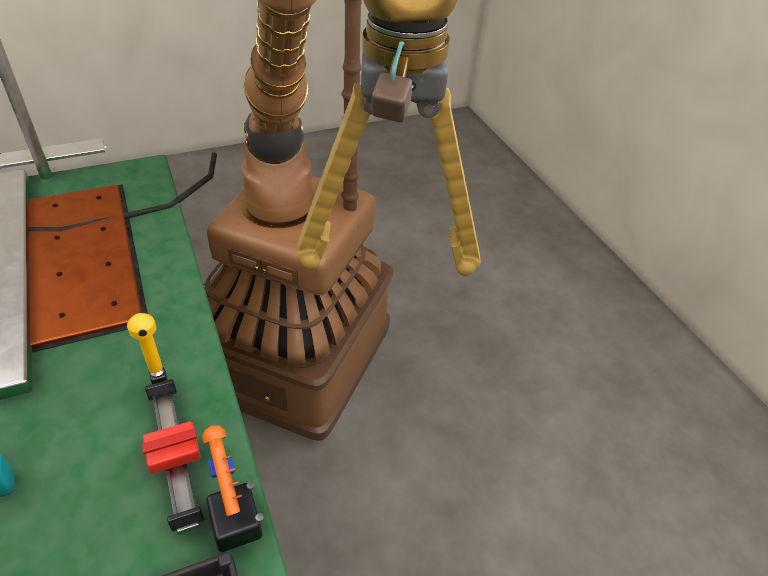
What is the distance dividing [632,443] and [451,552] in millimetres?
736

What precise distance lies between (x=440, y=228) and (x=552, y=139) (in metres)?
0.729

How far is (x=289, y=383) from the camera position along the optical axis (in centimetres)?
182.2

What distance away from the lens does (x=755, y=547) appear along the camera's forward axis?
1.831 m

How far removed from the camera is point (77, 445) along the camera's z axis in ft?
3.520

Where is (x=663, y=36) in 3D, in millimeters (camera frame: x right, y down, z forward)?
(1010, -908, 2246)

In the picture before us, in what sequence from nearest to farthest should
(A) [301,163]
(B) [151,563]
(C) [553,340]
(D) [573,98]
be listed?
(B) [151,563] < (A) [301,163] < (C) [553,340] < (D) [573,98]

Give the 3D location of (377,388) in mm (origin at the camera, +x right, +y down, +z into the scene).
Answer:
(-23, 351, 2174)

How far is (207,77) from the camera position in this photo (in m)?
2.962

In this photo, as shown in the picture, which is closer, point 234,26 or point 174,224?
point 174,224

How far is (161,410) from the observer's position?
110.9 centimetres

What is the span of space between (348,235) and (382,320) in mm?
604

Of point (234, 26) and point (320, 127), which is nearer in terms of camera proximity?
point (234, 26)

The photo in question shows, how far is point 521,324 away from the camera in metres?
2.428

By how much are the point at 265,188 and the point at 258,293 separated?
323 mm

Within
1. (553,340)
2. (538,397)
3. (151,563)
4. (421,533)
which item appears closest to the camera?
(151,563)

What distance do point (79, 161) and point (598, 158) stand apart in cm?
242.2

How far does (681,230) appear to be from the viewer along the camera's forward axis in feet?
7.808

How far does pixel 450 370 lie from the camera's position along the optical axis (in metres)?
2.248

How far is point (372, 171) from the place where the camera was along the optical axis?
3134 millimetres

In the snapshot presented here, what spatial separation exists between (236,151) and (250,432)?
1.695 m

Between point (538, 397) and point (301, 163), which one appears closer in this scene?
point (301, 163)

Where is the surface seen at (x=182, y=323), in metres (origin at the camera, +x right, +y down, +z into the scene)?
(-0.416, 0.073, 1.284)
